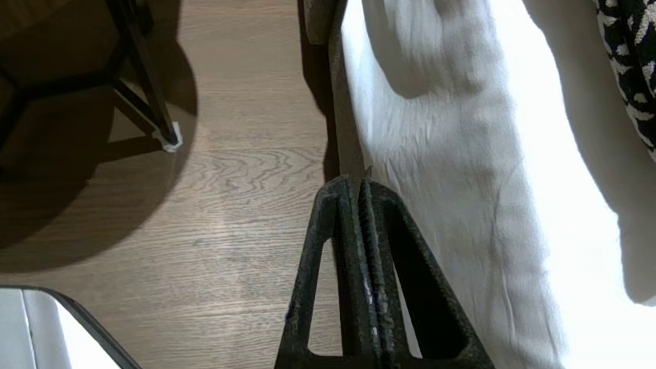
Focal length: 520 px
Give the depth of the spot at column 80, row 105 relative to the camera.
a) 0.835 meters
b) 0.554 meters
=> a) 0.835 meters
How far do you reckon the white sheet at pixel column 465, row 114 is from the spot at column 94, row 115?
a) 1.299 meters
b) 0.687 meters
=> b) 0.687 meters
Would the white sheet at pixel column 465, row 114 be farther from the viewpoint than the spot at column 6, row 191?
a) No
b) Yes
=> a) No
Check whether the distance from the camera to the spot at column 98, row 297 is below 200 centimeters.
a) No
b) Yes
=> b) Yes
